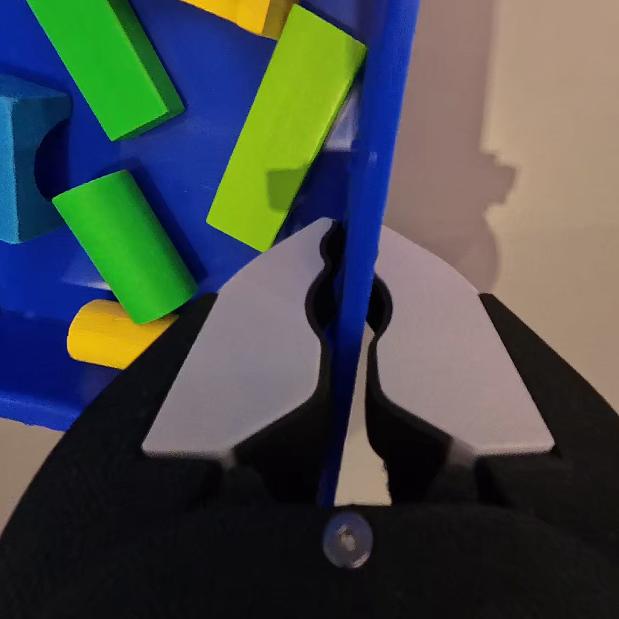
The estimated depth of point 44,3 from the camera is 14.1 centimeters.
Point 132,369 lies at roughly 8.4 centimeters from the camera.
The estimated depth of point 69,415 from the camera is 20.1 centimeters.
The distance between the camera and point 129,172 comes out to 17.4 centimeters.
